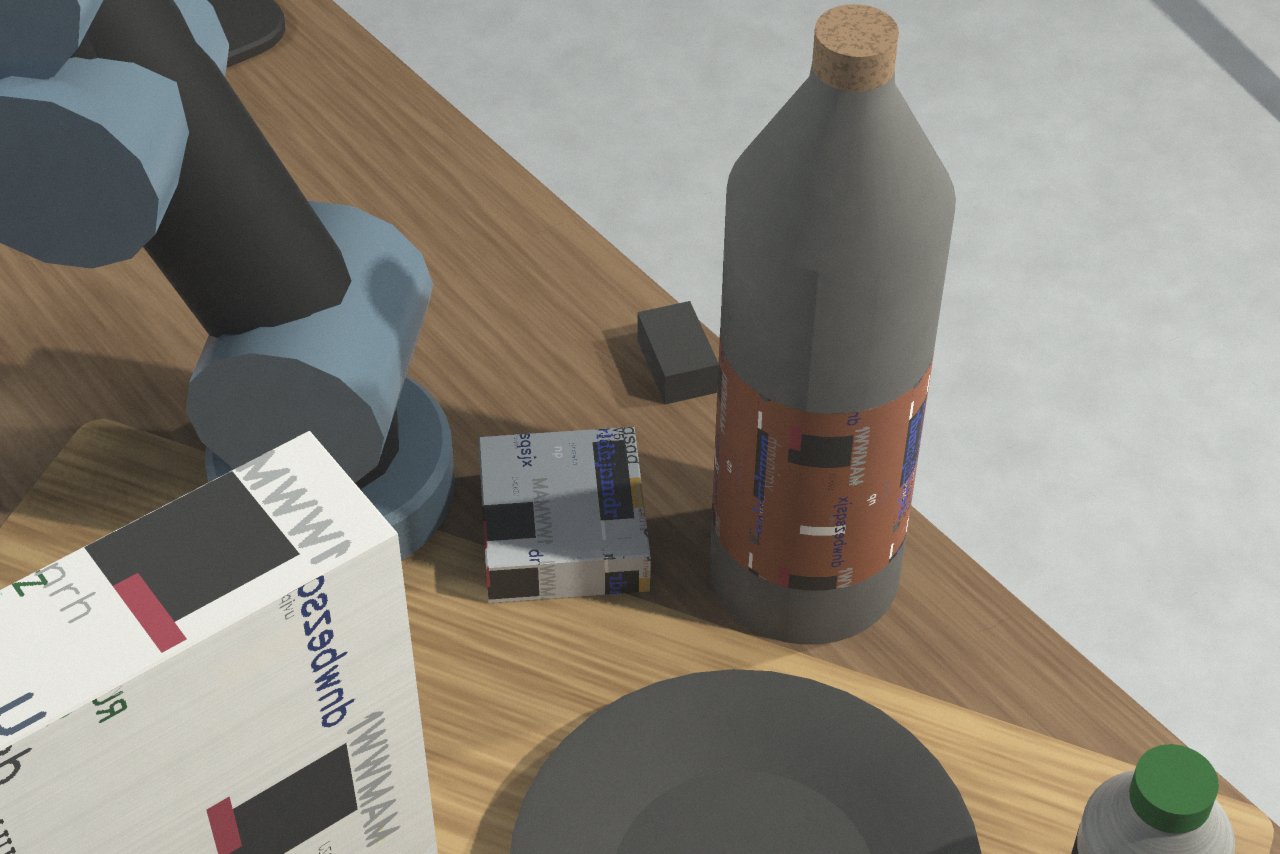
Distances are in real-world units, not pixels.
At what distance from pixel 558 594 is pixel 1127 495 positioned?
1.193 meters

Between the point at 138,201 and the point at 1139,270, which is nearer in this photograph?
the point at 138,201

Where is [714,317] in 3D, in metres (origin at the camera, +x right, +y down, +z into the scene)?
(0.076, -0.112, 2.240)

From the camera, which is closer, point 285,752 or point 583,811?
point 285,752

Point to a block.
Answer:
[677,352]

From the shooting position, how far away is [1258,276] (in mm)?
2283

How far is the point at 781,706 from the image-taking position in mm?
947

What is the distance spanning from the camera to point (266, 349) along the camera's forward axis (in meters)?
0.912

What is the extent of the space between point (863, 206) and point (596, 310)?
1.113 ft

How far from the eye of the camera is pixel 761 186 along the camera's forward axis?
82.2 centimetres

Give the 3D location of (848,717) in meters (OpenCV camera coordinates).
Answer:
(0.089, 0.124, 0.941)

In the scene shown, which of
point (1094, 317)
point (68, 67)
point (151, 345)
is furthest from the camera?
point (1094, 317)

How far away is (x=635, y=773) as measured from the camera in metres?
0.931

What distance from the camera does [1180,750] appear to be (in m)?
0.806

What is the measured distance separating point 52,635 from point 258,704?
0.224ft

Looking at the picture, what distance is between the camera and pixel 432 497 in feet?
3.302

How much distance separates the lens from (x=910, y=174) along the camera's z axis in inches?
31.94

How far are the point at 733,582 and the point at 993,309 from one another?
1320 mm
